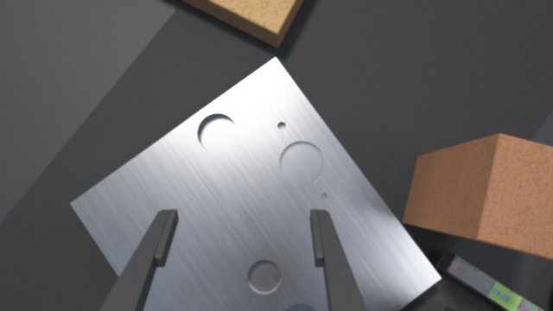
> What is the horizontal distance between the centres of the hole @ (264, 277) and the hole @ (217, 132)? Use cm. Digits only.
10.1
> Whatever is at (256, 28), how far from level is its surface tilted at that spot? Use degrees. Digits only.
89
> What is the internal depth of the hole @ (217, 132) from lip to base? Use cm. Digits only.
0.8
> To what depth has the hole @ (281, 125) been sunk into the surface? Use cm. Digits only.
0.5
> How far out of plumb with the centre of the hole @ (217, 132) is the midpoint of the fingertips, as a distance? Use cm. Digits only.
5.7
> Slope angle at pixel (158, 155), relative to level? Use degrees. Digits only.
0
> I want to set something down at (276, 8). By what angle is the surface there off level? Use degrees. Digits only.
0
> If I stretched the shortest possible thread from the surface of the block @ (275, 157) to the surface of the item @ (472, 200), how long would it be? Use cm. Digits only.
0.6
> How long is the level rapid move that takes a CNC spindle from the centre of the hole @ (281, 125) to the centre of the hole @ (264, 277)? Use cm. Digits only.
10.1
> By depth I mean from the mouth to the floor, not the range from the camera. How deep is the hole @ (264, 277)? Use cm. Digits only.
0.7
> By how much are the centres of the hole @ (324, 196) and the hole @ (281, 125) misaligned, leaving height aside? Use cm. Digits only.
5.5
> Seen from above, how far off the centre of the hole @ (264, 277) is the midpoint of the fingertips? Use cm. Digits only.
4.7
